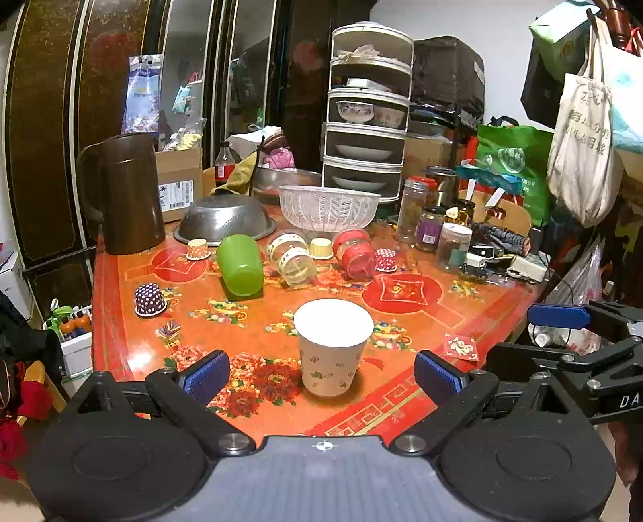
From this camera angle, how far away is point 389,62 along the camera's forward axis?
1.946 ft

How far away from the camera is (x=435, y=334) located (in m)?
0.390

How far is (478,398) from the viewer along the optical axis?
0.076m

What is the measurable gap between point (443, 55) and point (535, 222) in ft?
2.530

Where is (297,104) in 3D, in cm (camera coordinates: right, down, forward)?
(-11.9, -91.8, 132.3)

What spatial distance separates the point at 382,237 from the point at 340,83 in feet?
1.455

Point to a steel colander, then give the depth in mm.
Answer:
(225, 219), 612 mm

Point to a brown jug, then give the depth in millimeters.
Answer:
(127, 193), 504 millimeters

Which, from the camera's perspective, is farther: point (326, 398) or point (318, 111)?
point (318, 111)

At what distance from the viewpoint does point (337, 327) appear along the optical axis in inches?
10.14

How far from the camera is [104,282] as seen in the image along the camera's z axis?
0.441m

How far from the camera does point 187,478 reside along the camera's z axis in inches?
1.74

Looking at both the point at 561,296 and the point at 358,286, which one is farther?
the point at 561,296

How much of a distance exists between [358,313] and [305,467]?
0.228m

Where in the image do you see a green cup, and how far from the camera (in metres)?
(240, 265), 0.407 metres

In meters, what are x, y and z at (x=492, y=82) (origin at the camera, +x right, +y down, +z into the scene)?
(0.809, -0.957, 0.992)

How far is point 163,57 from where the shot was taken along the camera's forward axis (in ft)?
2.648

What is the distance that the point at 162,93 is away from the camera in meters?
0.877

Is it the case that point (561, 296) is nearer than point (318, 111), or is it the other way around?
point (561, 296)

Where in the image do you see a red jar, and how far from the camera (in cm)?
[356,255], 47.5 cm

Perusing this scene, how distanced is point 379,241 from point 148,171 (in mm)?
549

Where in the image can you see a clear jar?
(291, 259)

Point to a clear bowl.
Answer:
[328, 209]
